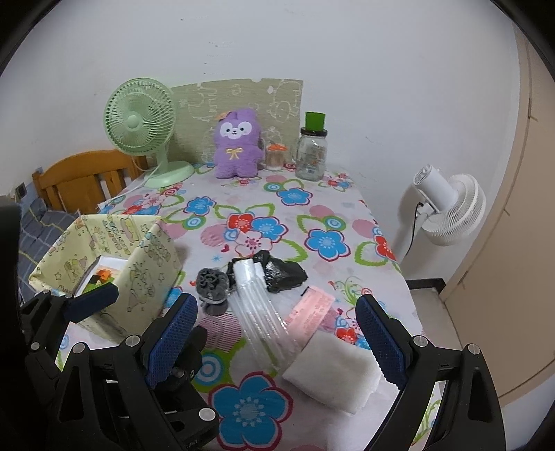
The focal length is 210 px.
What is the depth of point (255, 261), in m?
0.28
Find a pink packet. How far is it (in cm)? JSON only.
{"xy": [307, 315], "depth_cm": 24.7}
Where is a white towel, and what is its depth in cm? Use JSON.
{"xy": [338, 373], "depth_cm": 17.6}
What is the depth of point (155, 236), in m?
0.23
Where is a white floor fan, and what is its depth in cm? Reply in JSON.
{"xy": [451, 212], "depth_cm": 51.1}
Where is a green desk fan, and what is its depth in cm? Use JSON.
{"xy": [139, 113], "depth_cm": 36.9}
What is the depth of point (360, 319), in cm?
10.4
